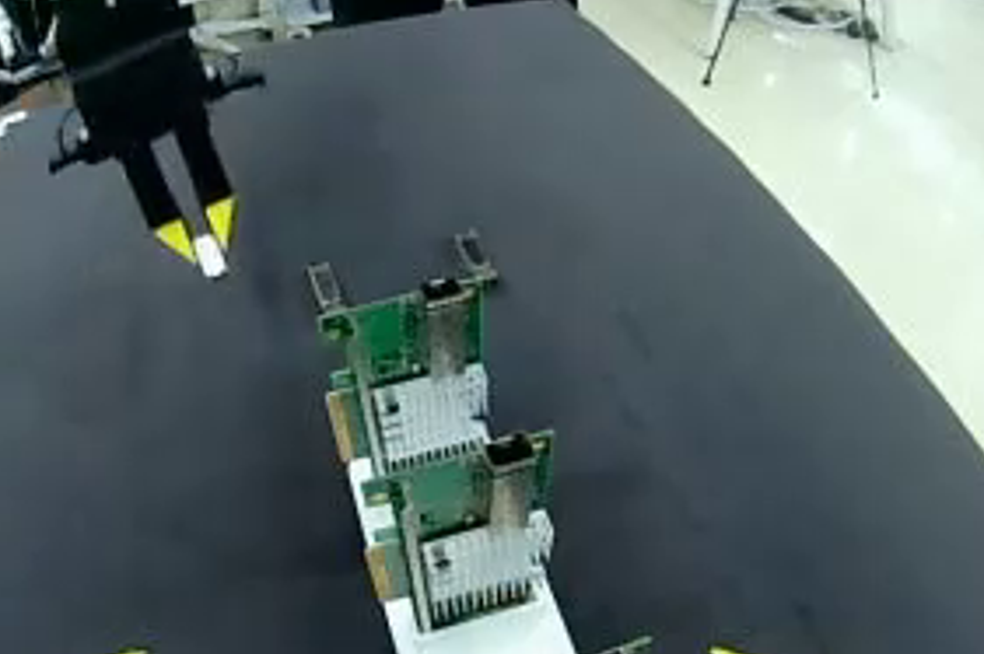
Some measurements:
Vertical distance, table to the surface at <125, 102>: 18.3 cm
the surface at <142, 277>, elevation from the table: 0.0 cm
